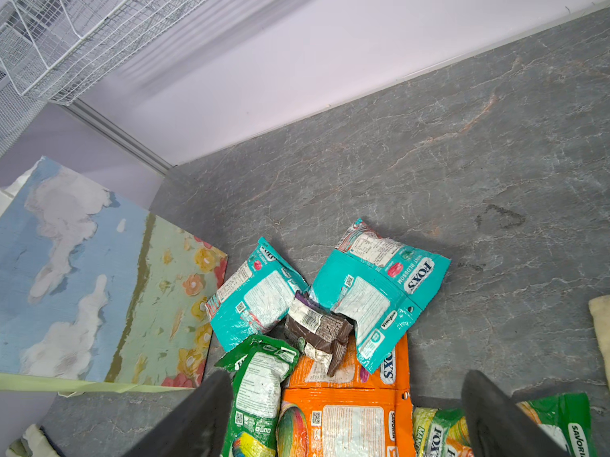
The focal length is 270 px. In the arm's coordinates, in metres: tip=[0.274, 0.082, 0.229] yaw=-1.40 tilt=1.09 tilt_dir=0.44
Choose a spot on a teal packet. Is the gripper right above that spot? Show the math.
Teal packet: at (378, 281)
Going straight down, the gripper lands at: (446, 402)
Offset right in the image: about -0.040 m
Offset up in the image: about 0.102 m
Image right, in the arm's axes = (cos(yaw), sin(yaw)) = (cos(-1.40), sin(-1.40)) = (0.170, -0.985)
Image up, in the arm's axes = (-sin(yaw), cos(yaw)) = (0.985, 0.170)
Move = offset right * image right + offset up * image up = -0.040 * (0.170, -0.985) + 0.102 * (0.985, 0.170) = (0.094, 0.057) m
New position = tip + move = (0.274, 0.082) + (0.094, 0.057) = (0.368, 0.139) m
Length of the move = sqrt(0.094^2 + 0.057^2) = 0.110 m
Lined up (within 0.02 m)? 0.110 >= 0.02, so no
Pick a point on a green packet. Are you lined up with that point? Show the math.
Green packet: at (262, 360)
Going straight down, the gripper lands at: (446, 402)
Offset right in the image: about -0.197 m
Offset up in the image: about 0.043 m
Image right, in the arm's axes = (cos(yaw), sin(yaw)) = (cos(-1.40), sin(-1.40)) = (0.170, -0.985)
Image up, in the arm's axes = (-sin(yaw), cos(yaw)) = (0.985, 0.170)
Move = offset right * image right + offset up * image up = -0.197 * (0.170, -0.985) + 0.043 * (0.985, 0.170) = (0.009, 0.201) m
New position = tip + move = (0.274, 0.082) + (0.009, 0.201) = (0.283, 0.283) m
Length of the move = sqrt(0.009^2 + 0.201^2) = 0.201 m
Lined up (within 0.02 m)? 0.201 >= 0.02, so no
